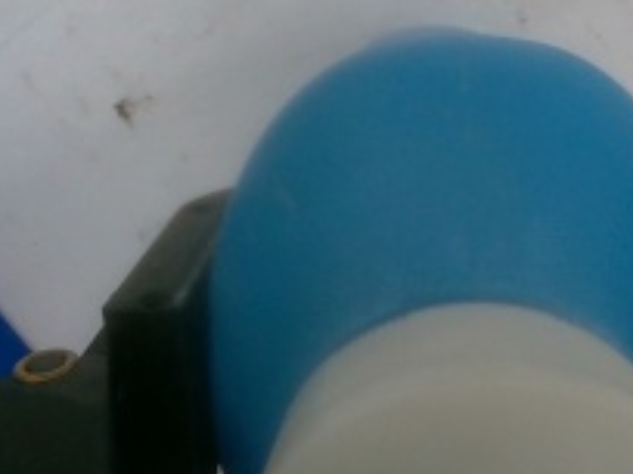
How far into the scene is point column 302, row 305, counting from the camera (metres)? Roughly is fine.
0.07 metres
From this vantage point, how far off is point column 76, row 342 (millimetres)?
253 millimetres
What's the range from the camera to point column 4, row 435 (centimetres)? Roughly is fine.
7 centimetres
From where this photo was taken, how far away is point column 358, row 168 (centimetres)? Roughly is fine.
8 centimetres
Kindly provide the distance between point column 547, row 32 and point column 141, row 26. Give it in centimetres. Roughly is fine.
13 centimetres
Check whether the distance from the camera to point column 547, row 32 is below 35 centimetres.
yes
